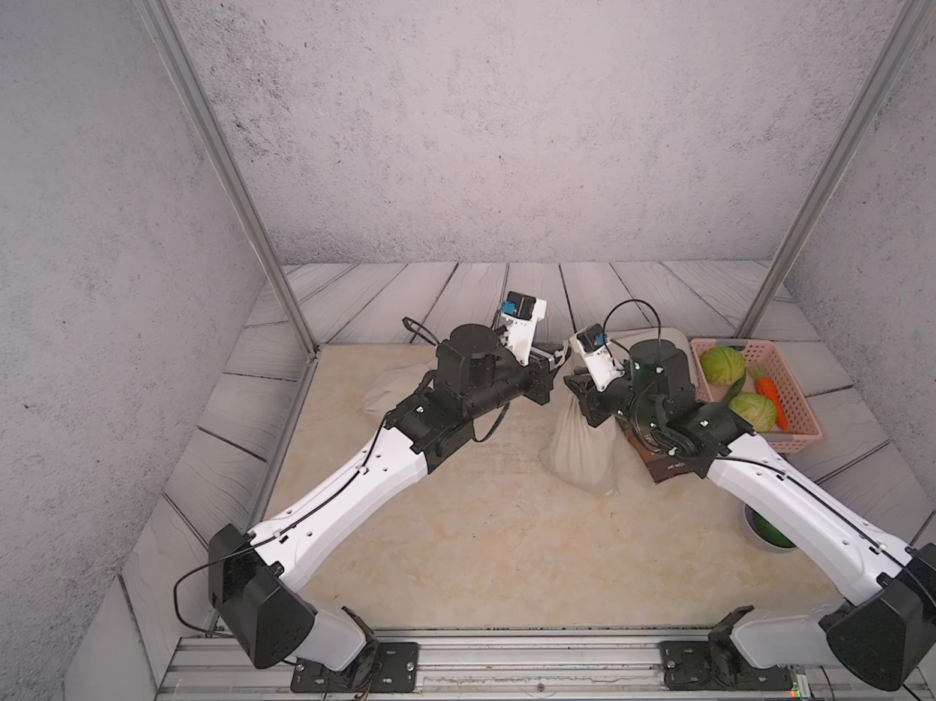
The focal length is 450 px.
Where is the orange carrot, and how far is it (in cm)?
(766, 386), 110.4 cm
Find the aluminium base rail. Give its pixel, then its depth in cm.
(444, 668), 75.7 cm
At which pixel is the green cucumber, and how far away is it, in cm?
(736, 387), 111.7 cm
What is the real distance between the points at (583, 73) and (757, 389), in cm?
81.0
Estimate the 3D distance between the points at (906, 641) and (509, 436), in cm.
74.1
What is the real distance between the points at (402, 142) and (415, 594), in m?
0.857
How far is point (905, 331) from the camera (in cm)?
76.4
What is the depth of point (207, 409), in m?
0.835
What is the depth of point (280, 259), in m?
1.064
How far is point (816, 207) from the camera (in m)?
0.943
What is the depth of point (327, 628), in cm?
54.1
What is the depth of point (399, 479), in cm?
48.9
